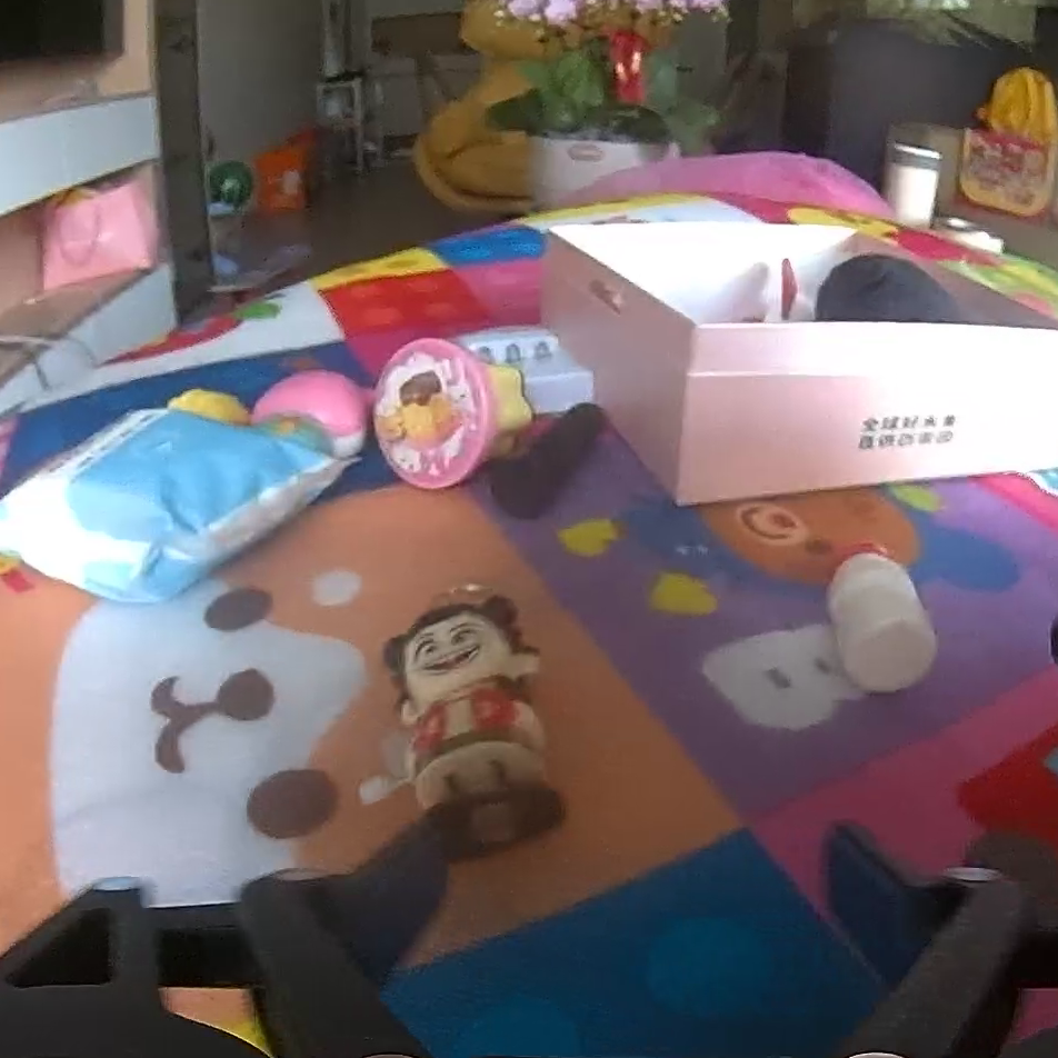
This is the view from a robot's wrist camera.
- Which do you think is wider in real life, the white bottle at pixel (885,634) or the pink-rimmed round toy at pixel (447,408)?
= pink-rimmed round toy
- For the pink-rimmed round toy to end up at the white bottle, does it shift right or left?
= right
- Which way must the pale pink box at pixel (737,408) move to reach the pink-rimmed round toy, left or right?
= left
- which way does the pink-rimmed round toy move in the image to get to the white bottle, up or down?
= down
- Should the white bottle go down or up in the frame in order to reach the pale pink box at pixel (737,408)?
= up
